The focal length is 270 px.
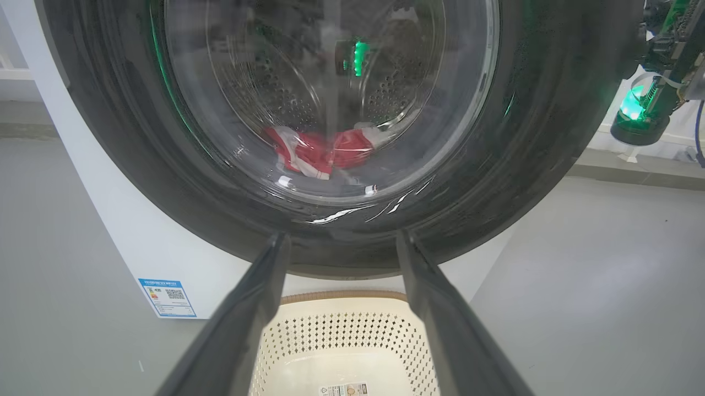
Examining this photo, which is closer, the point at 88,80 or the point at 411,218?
the point at 88,80

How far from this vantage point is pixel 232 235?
13.36 inches

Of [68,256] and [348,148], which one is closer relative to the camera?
[348,148]

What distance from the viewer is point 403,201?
0.343 m

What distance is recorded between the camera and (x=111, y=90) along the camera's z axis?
9.20 inches

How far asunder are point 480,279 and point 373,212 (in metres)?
0.262

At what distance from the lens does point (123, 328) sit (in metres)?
0.495

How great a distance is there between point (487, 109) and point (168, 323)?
0.638m

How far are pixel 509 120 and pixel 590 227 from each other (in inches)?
38.22

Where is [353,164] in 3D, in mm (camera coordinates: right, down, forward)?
(2, -69, 391)

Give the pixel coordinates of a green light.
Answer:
(639,110)

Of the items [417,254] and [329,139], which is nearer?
[417,254]

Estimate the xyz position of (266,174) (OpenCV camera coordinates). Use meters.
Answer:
(-0.112, -0.048, 0.349)

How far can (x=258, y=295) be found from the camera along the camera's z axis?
0.245 feet

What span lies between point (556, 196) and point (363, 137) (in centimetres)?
109.9

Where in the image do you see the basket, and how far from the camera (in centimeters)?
[341, 335], 48.6 centimeters

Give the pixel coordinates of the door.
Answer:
(110,137)

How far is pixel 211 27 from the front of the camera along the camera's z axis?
0.269 meters

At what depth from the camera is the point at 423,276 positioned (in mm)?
80

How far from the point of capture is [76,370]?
42.5 centimetres
